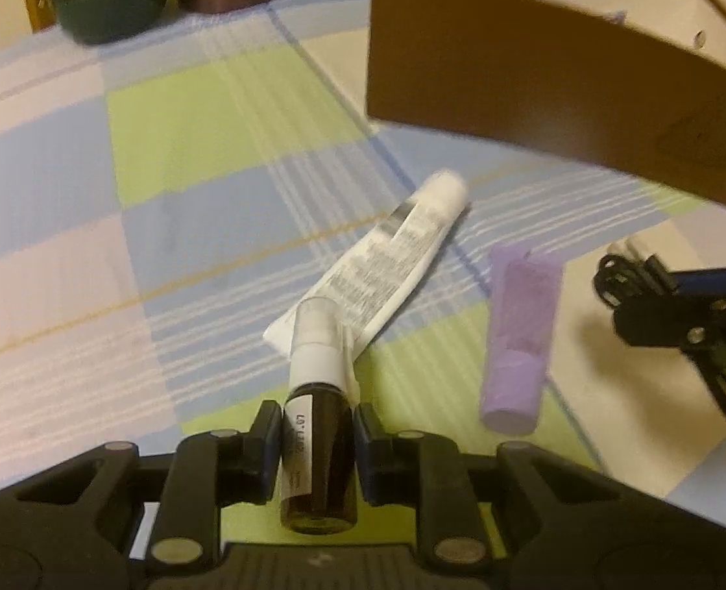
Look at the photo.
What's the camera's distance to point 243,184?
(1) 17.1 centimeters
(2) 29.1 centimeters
(2) 29.1 centimeters
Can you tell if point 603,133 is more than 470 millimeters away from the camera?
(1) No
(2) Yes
(1) No
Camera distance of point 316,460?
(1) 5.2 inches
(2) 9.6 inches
(1) 5.2 inches
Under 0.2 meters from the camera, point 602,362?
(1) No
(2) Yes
(1) No
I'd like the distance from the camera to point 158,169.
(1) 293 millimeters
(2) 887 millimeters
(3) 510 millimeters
(1) 293 millimeters
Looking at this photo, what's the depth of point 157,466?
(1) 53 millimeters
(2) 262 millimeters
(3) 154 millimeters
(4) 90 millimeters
(4) 90 millimeters
